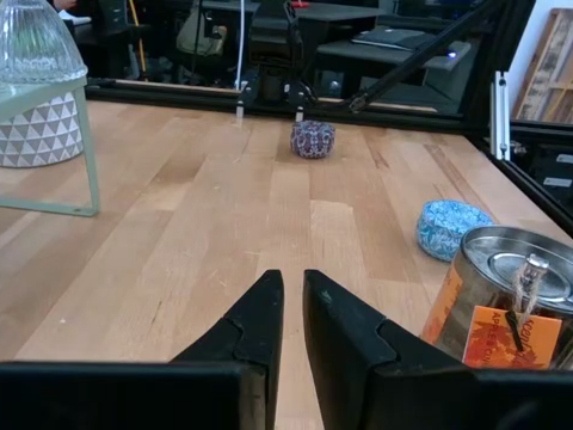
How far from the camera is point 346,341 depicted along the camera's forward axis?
2.72 inches

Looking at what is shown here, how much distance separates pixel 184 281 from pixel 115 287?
5.5cm

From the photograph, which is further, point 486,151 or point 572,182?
point 572,182

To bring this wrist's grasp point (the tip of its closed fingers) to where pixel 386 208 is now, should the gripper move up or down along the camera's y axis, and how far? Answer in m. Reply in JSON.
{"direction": "up", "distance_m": 0.028}

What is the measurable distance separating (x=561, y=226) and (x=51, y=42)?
1.824ft

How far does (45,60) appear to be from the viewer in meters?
0.286

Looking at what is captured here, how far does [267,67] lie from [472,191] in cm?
38.8

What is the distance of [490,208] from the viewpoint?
49.0 centimetres

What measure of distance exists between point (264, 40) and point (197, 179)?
0.293m

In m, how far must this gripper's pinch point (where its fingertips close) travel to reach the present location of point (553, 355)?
0.175

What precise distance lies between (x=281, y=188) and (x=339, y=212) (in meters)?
0.081

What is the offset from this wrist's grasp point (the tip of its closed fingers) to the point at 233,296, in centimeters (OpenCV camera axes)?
(-4.4, 4.5, 19.6)

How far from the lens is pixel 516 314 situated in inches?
8.11

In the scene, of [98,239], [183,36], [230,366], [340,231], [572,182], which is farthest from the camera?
[183,36]

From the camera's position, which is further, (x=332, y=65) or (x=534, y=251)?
(x=332, y=65)

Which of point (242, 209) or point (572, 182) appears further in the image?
point (572, 182)

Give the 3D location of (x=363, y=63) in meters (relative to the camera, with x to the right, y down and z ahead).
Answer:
(0.210, -0.419, 1.096)

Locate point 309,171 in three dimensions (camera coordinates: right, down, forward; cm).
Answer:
(3.0, -5.9, 53.1)

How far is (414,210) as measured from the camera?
1.527ft

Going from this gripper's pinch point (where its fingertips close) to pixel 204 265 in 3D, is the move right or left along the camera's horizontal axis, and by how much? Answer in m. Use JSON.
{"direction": "left", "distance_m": 0.073}

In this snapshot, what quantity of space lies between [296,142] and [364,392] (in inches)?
20.20

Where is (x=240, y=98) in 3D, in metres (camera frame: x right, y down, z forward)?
(-0.087, -0.217, 0.717)

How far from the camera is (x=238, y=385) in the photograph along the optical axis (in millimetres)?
34

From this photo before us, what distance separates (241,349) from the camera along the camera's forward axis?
6.2cm

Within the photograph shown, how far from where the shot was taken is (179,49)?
2.683 m

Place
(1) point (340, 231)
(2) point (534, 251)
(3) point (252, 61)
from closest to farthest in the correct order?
1. (2) point (534, 251)
2. (1) point (340, 231)
3. (3) point (252, 61)

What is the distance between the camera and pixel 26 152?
0.440 metres
